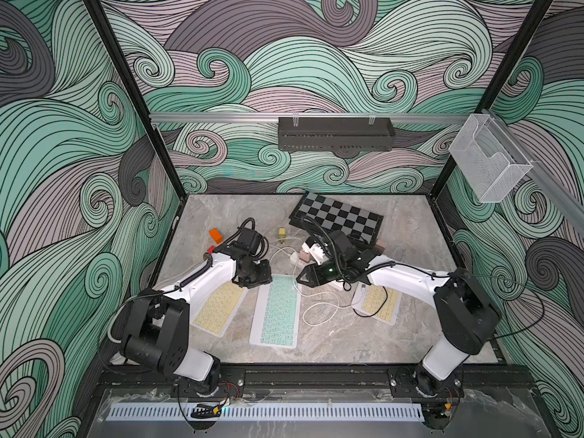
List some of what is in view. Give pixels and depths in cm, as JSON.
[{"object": "green white keyboard", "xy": [276, 323], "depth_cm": 85.5}, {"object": "black base rail", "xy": [481, 378], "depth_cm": 77.7}]
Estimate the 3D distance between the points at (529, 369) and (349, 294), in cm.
54.5
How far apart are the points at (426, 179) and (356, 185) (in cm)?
32.0
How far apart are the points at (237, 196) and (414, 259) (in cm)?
80.1
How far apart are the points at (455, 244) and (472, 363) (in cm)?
48.4
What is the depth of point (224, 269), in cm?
58.5
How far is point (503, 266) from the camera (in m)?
0.876
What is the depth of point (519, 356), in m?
0.808
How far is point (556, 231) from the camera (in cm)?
69.9
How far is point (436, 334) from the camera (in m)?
0.841
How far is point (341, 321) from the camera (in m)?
0.867
